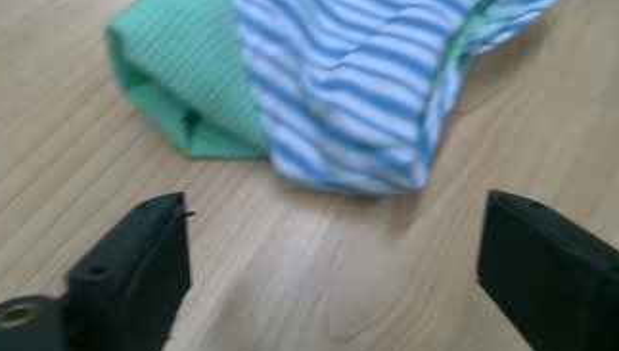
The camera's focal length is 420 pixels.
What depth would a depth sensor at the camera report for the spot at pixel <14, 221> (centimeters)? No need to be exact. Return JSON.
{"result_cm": 14}
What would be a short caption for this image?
Gripper approaching green and striped fabric
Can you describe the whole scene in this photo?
A crumpled piece of green fabric and blue-and-white striped fabric lies on a pale wood-grain surface. Two dark gripper fingers reach in from the lower left and right edges. The picture is slightly blurry.
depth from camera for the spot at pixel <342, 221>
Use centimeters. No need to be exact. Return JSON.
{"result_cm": 15}
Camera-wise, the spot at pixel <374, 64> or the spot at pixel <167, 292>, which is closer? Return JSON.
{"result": "spot at pixel <167, 292>"}
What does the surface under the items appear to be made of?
It appears to be made of light wood, or something with a wood-grain finish.
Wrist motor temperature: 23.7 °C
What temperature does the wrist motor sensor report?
The wrist motor sensor reports 23.7 °C.
